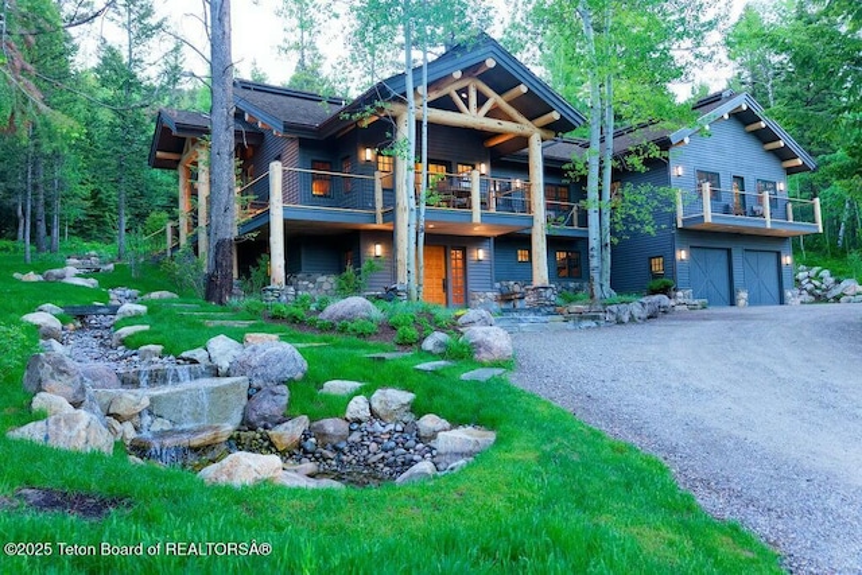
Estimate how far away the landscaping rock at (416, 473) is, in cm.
536.1
